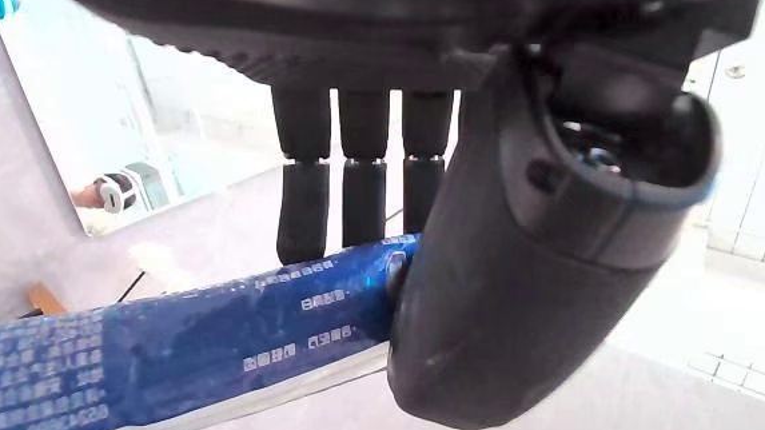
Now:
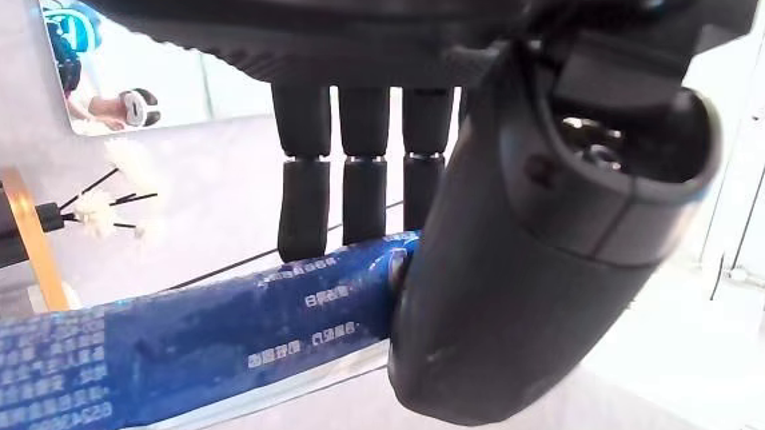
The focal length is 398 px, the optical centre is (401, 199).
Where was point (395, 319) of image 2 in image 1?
on the gripper
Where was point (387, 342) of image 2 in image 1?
on the gripper
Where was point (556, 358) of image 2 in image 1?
moved
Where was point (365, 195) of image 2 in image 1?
on the gripper
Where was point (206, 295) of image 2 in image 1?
on the gripper
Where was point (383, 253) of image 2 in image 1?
on the gripper
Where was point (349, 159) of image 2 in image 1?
on the gripper
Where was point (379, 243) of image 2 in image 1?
on the gripper
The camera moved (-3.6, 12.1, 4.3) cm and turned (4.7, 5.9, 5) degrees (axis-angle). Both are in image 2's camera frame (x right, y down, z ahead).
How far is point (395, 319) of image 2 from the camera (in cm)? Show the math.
Match in image 1: it moves with the camera, so can't triangulate
Depth ≈ 7.8 cm
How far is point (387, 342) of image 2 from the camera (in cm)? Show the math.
Match in image 1: it moves with the camera, so can't triangulate
Depth ≈ 7.6 cm
